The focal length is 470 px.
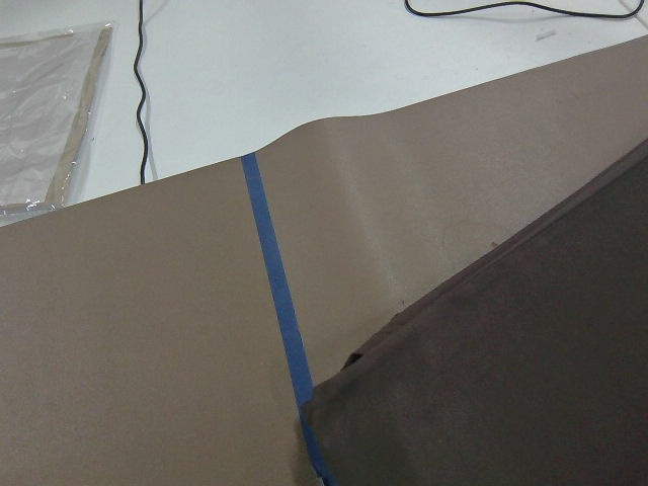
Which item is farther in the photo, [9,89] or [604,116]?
[9,89]

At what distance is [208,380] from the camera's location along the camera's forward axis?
245 millimetres

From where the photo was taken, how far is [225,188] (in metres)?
0.307

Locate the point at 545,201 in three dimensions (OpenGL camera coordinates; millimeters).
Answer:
(126, 25, -269)

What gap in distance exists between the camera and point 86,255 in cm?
29.5

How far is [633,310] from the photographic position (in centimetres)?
23.2

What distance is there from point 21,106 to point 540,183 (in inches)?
21.27

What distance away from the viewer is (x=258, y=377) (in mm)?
242

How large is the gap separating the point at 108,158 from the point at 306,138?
26.5 centimetres

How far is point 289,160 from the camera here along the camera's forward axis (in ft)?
1.016

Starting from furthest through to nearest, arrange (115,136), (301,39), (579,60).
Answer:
(301,39) → (115,136) → (579,60)

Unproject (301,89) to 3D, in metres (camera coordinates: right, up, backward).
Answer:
(-0.024, 0.163, -0.493)

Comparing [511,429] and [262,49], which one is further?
[262,49]

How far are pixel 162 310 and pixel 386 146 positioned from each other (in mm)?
171

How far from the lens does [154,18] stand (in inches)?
23.23

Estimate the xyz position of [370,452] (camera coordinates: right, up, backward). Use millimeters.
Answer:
(21, -95, -216)

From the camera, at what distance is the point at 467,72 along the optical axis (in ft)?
1.554

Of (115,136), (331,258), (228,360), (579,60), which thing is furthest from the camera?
(115,136)

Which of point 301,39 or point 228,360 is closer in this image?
point 228,360

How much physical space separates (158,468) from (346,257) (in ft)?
0.469

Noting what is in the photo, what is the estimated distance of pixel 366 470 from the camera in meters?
0.212

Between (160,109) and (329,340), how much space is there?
1.217ft

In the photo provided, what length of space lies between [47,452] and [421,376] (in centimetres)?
19.3
